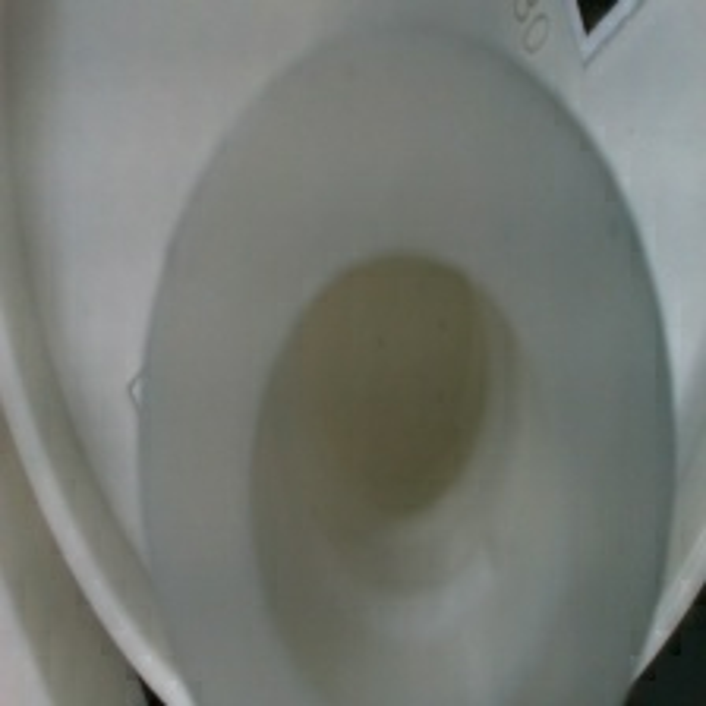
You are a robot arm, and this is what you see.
<question>Find the depth of the surface at (99, 499). Answer in cm.</question>
<answer>9.7 cm.</answer>
